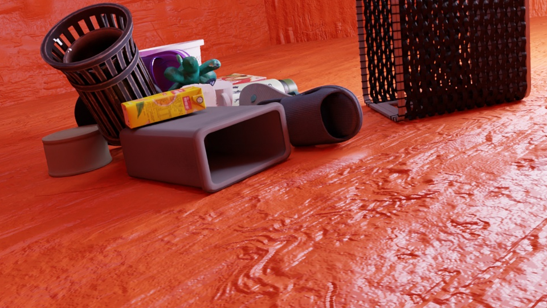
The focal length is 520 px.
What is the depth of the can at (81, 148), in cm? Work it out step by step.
Endpoints: (45, 159), (108, 145)
Actual size ≈ 12.9 cm
Size in pixels = √((108 − 45)² + (159 − 145)²) = 65 px
Distance = focal length × actual size ÷ size in pixels = 520 × 12.9 ÷ 65 = 103.2 cm
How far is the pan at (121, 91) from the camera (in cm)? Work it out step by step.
Endpoints: (79, 120), (150, 76)
Actual size ≈ 17.1 cm
Size in pixels = √((150 − 79)² + (120 − 76)²) = 84 px
Distance = focal length × actual size ÷ size in pixels = 520 × 17.1 ÷ 84 = 105.9 cm
